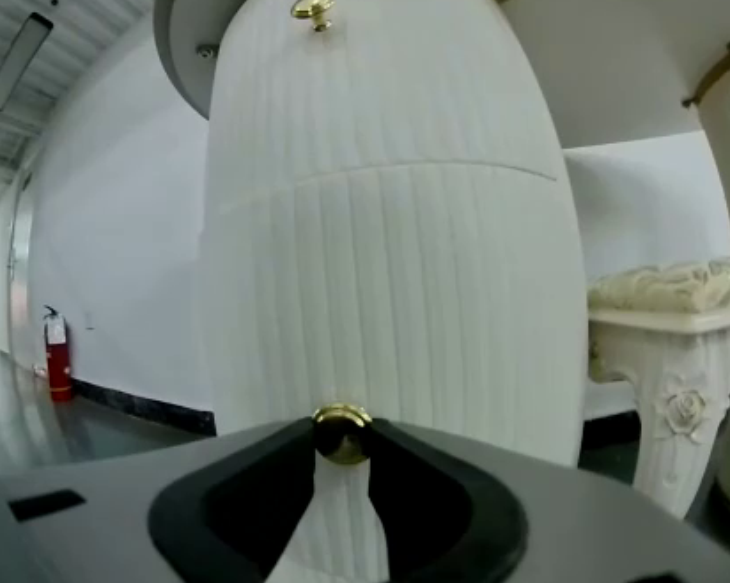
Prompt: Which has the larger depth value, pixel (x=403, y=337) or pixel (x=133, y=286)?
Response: pixel (x=133, y=286)

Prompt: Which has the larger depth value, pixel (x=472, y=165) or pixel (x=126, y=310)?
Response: pixel (x=126, y=310)

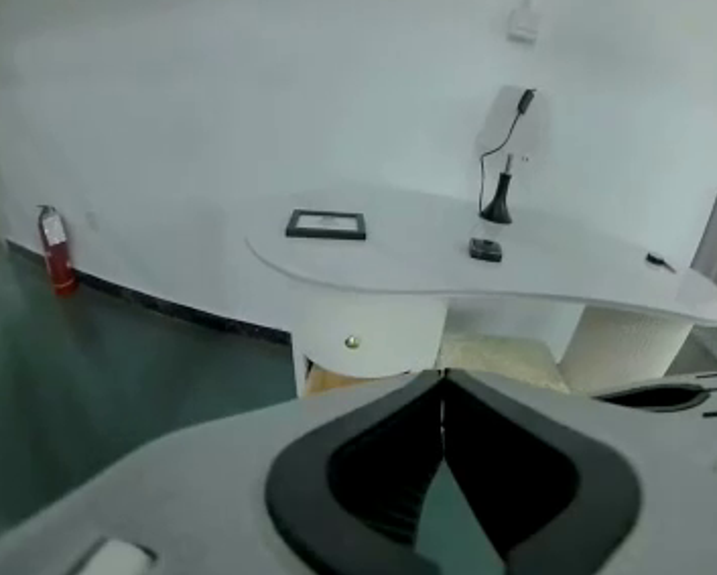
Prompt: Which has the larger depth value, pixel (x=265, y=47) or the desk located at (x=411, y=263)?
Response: pixel (x=265, y=47)

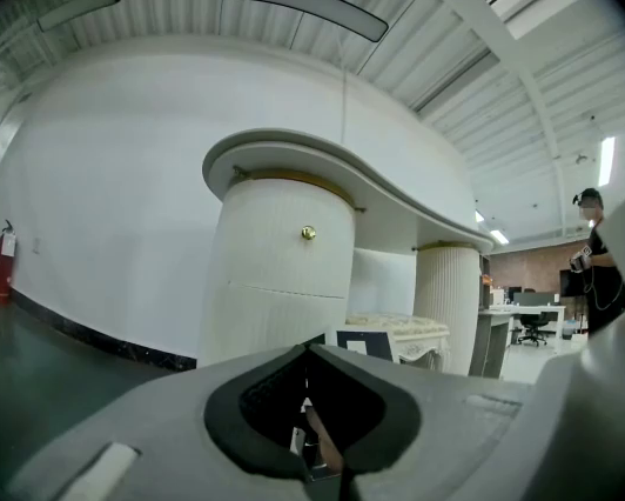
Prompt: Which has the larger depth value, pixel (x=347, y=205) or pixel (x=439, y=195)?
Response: pixel (x=439, y=195)

